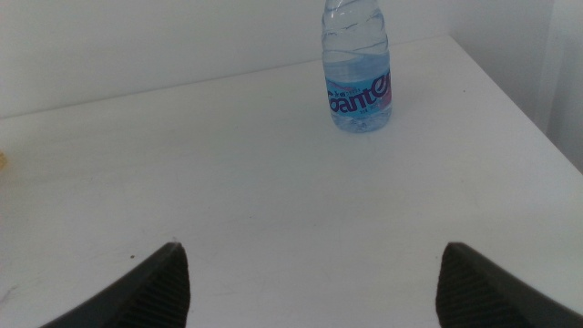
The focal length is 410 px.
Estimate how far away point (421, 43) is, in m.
0.59
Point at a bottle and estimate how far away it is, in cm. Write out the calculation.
Position in the image: (355, 41)
Endpoints: (324, 67), (388, 63)
Size in pixels = √((388 - 324)² + (67 - 63)²) = 64 px
True size ≈ 6.1 cm
Depth = focal length · true size / size in pixels = 410 · 6.1 / 64 = 39.1 cm
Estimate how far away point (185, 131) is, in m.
0.51
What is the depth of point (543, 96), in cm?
63.7
